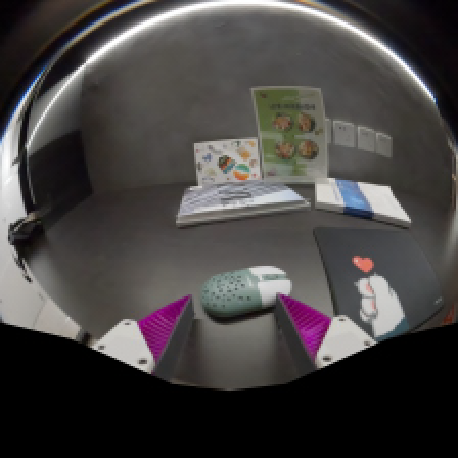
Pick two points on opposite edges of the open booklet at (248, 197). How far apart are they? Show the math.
True span ≈ 30.0 cm
Opposite edges: (180, 207), (294, 191)
Span in pixels = √((294 - 180)² + (207 - 191)²) = 115 px
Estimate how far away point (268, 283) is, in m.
0.184
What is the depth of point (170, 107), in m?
0.513
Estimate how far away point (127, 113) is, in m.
0.532
